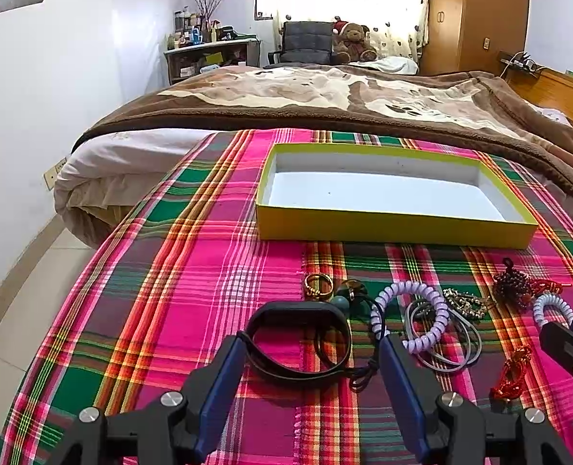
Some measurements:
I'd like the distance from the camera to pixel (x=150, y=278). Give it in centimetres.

Estimated at 21.9 centimetres.

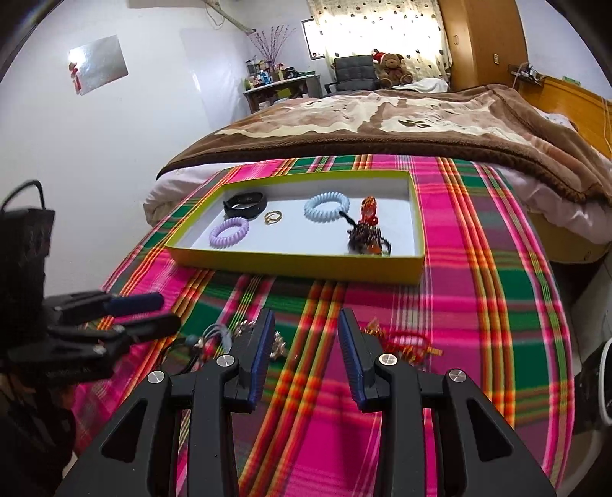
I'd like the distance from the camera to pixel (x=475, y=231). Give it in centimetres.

Estimated at 19.9 centimetres.

